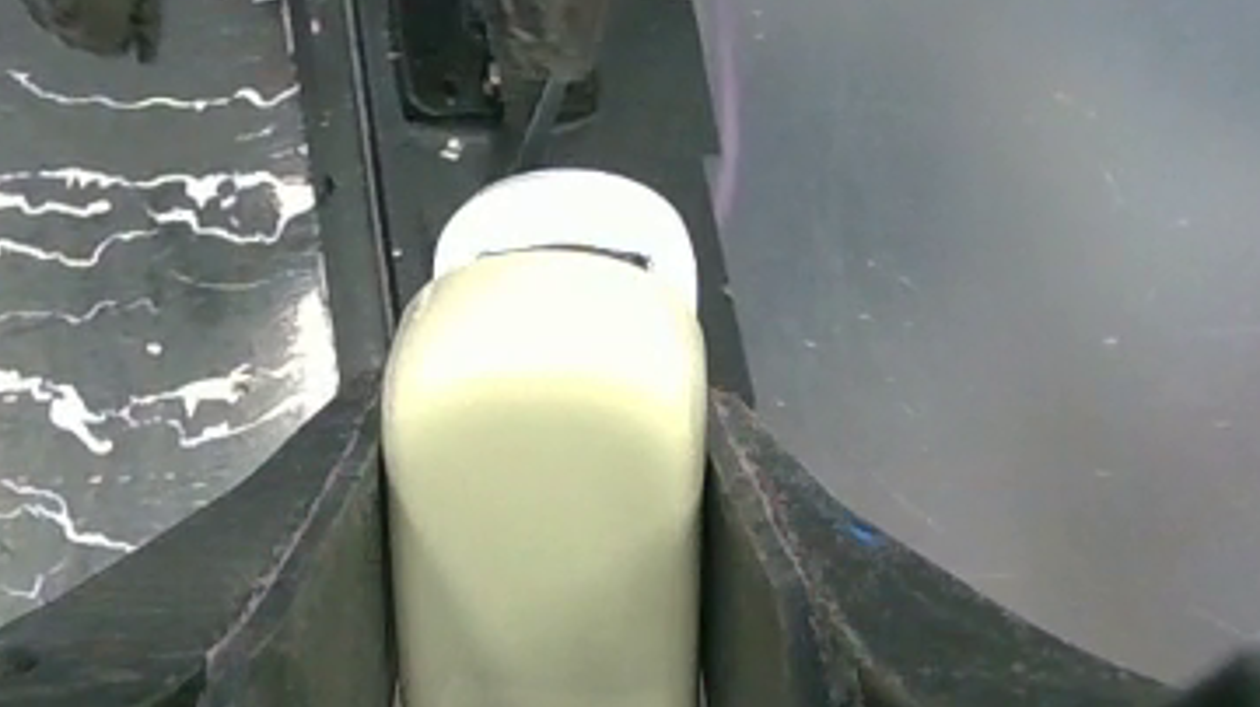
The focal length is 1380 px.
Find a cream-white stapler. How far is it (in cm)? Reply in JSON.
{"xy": [540, 589], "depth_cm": 11.8}
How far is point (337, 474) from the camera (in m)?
0.112
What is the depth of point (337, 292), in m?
0.435
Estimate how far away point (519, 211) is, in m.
0.152
